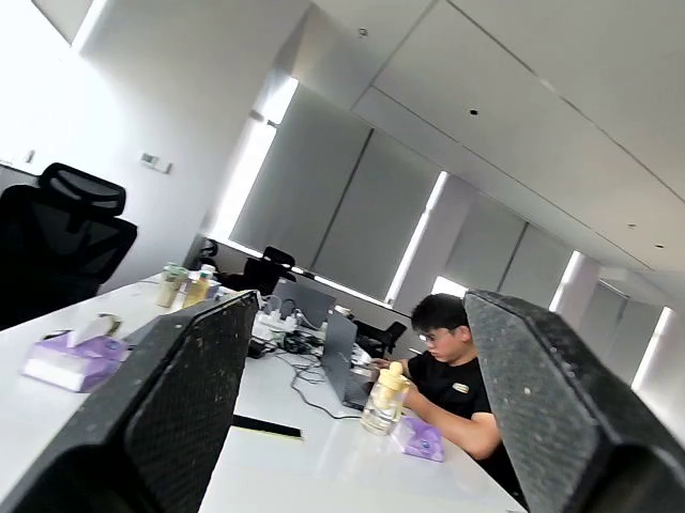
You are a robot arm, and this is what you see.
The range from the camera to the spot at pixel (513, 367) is 0.07 m.
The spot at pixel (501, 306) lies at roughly 0.08 m from the camera.
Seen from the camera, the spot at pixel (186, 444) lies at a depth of 0.06 m.
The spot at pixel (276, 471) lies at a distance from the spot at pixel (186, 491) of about 0.56 m.
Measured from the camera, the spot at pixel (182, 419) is 0.06 m away.
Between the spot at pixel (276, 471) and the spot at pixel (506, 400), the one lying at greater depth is the spot at pixel (276, 471).
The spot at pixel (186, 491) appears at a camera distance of 0.07 m.
